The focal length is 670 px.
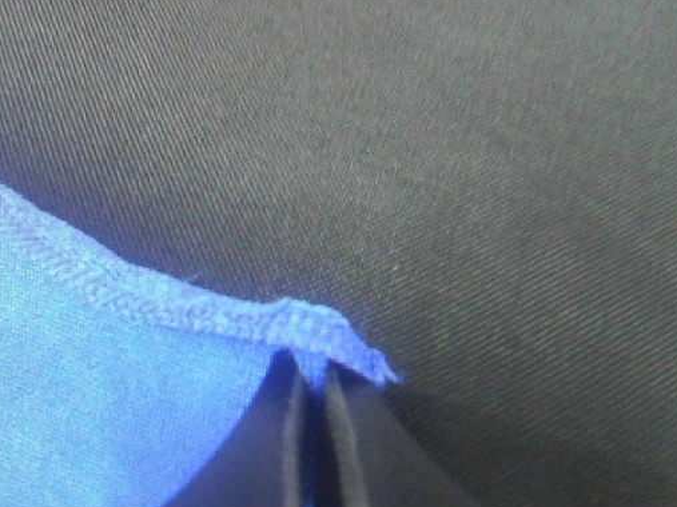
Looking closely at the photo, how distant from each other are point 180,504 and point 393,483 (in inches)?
0.93

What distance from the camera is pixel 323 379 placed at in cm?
10.4

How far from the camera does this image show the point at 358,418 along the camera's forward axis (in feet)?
0.303

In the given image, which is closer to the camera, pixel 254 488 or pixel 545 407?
pixel 254 488

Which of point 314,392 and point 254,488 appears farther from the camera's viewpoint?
point 314,392

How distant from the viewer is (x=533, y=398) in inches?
4.55

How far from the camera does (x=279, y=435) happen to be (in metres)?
0.087

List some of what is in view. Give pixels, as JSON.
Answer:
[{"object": "stitched hem", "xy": [150, 300]}]

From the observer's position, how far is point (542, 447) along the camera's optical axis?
11.6 centimetres

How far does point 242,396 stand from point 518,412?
0.047 metres

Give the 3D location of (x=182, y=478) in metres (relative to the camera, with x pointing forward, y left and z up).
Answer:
(0.119, 0.027, -0.039)

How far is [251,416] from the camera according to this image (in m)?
0.092

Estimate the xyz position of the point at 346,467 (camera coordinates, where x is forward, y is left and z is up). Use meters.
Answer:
(0.081, -0.001, -0.026)

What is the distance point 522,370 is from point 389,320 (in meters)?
0.024

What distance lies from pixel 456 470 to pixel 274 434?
0.136ft

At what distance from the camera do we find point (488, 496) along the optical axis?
0.115 m

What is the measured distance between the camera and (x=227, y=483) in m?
0.076
